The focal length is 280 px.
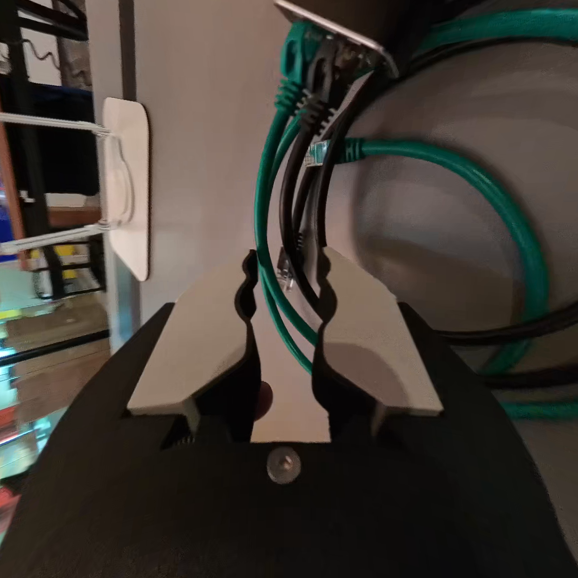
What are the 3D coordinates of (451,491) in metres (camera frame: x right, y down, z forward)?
(0.027, 0.033, 0.048)

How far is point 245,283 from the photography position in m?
0.100

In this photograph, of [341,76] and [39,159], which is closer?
[341,76]

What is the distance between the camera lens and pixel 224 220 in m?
0.234

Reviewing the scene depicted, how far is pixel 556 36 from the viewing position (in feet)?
0.269

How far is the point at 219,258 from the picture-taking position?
251mm

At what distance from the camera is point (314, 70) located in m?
0.095

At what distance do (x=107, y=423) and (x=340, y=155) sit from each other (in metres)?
0.133

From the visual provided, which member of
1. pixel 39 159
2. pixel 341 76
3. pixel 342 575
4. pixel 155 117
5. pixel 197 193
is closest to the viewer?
pixel 342 575

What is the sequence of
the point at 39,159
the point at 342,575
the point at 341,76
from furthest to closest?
the point at 39,159 > the point at 341,76 > the point at 342,575

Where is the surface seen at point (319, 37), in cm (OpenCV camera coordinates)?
(1.0, -8.9, 9.2)

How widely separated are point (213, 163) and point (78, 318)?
4.052 metres

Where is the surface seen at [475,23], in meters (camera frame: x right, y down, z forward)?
(0.061, -0.088, 0.087)

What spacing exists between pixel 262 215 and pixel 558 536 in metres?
0.135

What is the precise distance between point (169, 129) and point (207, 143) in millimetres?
74

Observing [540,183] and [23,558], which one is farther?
[540,183]

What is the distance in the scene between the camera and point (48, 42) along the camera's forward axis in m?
2.866

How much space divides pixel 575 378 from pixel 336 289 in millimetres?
87

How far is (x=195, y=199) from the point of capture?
0.856ft

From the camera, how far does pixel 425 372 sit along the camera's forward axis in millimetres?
71

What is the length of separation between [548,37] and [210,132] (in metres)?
0.209

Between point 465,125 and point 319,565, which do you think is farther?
point 465,125

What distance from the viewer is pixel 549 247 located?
0.100m
